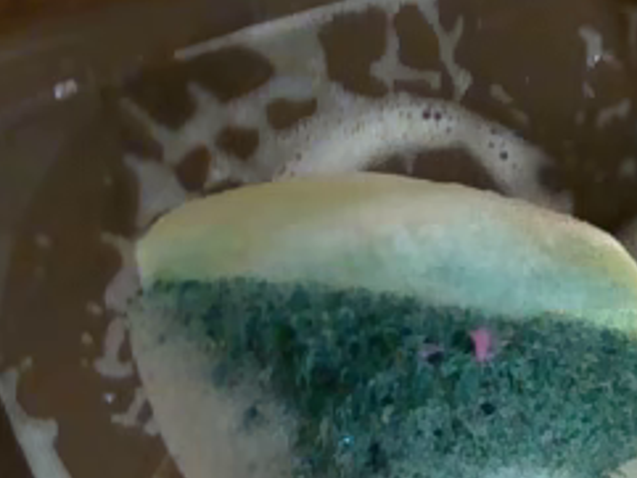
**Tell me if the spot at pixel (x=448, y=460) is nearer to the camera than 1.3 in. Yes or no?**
no

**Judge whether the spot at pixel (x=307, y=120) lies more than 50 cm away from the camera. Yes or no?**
no

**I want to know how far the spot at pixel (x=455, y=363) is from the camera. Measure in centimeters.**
8 cm

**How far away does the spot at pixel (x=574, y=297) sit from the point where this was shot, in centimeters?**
8 cm

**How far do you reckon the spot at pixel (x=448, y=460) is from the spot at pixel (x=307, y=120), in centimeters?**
16 cm

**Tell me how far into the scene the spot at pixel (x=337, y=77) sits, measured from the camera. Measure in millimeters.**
230 mm

